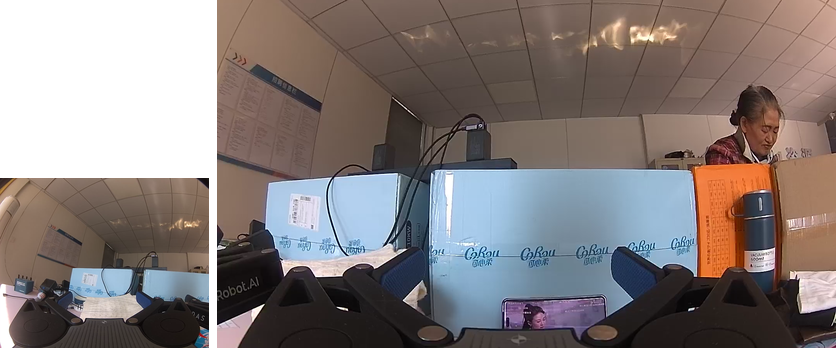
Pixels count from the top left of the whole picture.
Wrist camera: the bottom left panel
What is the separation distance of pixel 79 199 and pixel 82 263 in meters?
1.78

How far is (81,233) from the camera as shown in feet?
9.01

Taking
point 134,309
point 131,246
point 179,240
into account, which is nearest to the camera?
point 134,309

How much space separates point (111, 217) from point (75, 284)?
2.28m

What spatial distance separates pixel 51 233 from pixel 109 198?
152.2 cm

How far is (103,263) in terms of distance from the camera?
381.5 cm

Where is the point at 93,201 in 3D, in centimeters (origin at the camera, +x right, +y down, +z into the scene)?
(-25.9, -154.6, 188.8)

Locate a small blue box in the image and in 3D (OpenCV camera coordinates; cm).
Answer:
[23,287], at (-59.4, 13.9, 51.4)

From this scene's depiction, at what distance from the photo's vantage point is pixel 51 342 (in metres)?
0.04

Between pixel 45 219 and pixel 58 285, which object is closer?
pixel 58 285

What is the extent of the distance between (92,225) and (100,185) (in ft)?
4.97

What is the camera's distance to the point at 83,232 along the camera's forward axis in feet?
9.19

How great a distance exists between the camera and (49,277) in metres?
1.90

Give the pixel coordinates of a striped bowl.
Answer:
(78, 303)

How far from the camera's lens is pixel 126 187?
1.35m

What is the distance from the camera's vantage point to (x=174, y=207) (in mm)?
1461

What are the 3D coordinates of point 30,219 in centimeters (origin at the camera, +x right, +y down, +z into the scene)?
(-151.9, -100.7, 137.9)

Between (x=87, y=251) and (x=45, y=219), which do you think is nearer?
(x=45, y=219)

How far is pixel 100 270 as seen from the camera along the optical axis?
613mm

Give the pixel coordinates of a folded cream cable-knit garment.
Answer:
[111, 305]
